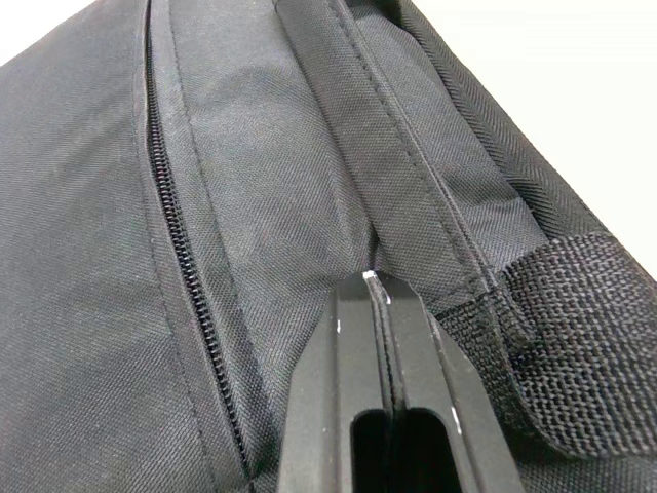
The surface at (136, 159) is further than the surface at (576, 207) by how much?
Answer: 1.4 in
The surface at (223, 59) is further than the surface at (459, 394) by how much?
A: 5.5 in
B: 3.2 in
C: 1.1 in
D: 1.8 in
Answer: B: 3.2 in
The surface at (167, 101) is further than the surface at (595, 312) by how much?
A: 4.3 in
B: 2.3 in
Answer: B: 2.3 in
